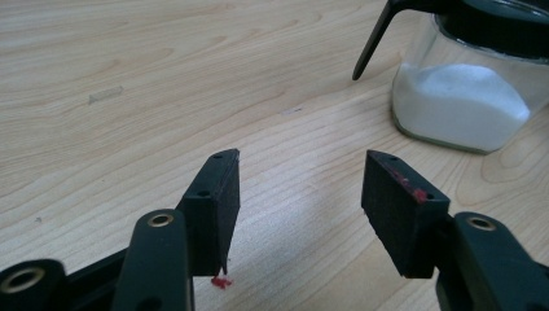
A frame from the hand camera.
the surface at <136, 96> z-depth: 7.5 inches
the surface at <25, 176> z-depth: 5.6 inches
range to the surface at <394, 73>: 9.5 inches
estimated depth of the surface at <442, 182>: 6.5 inches
